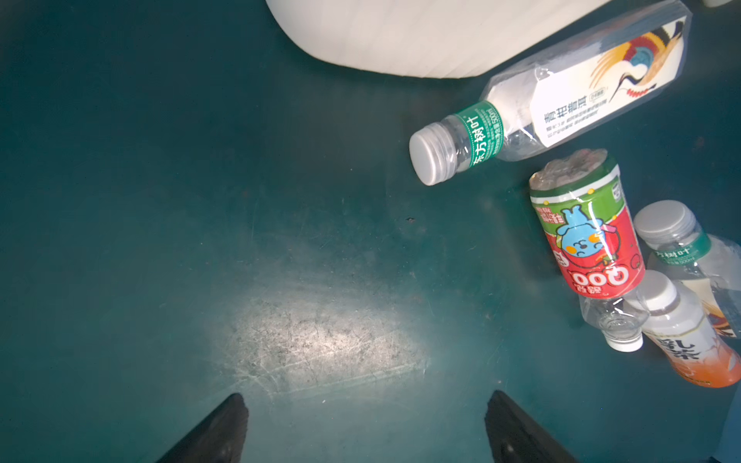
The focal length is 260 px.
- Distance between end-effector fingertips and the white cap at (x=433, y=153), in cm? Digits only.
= 15.0
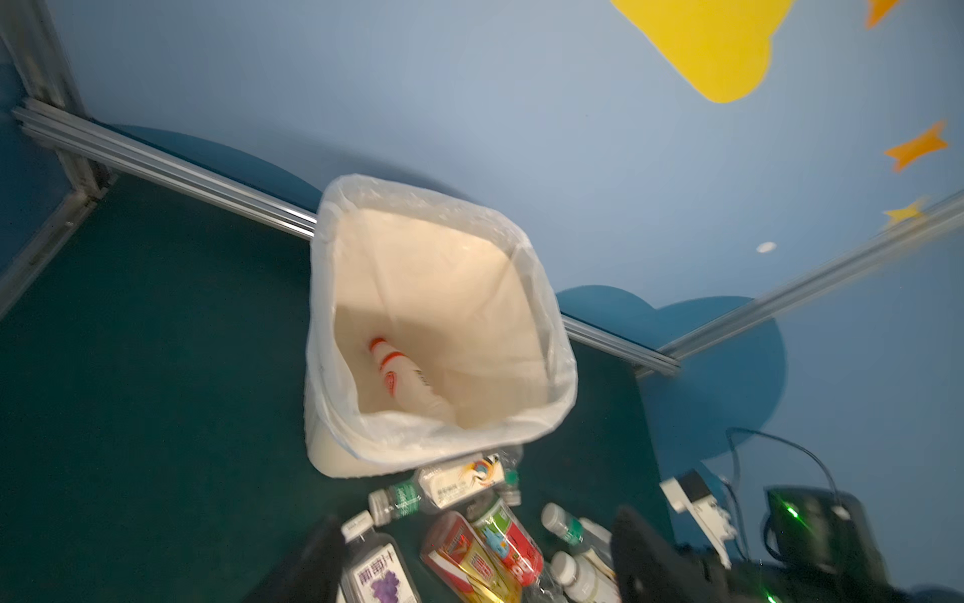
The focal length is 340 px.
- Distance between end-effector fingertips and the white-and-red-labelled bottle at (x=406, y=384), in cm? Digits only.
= 37.3
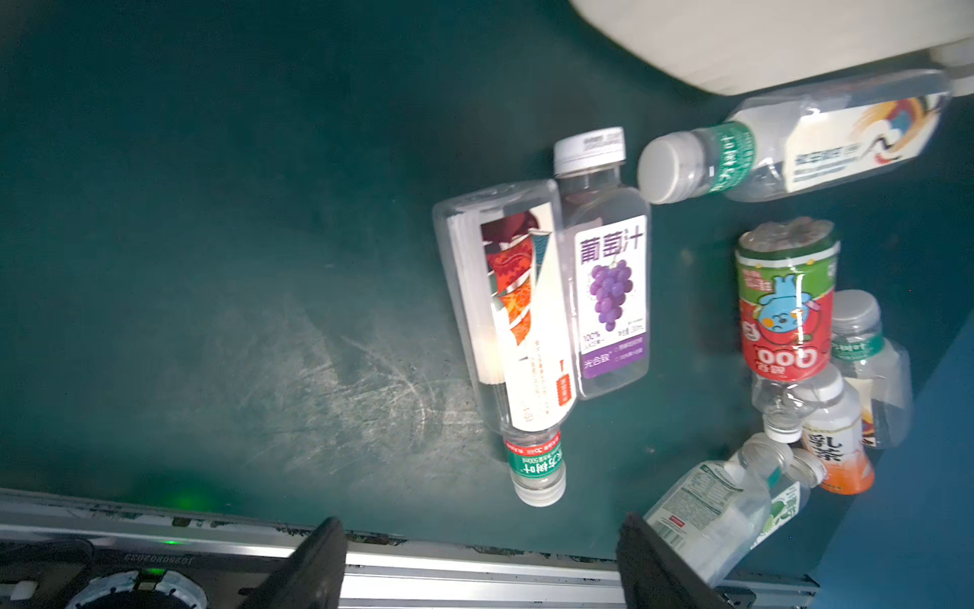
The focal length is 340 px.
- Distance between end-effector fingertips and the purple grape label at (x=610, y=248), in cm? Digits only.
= 16.9
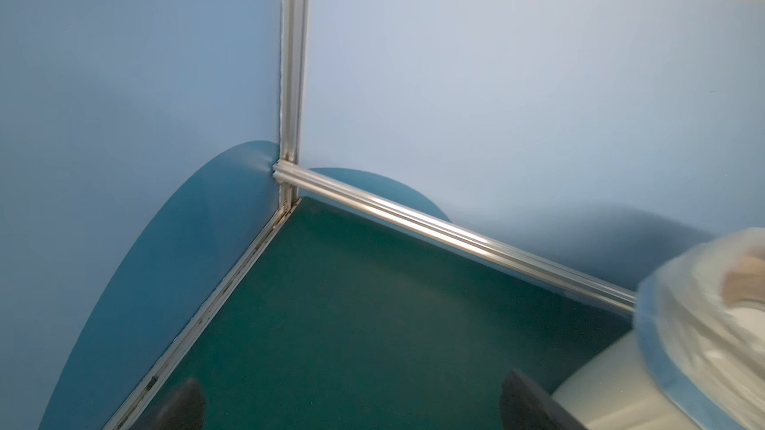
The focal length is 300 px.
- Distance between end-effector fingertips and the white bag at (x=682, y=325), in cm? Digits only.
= 34.2
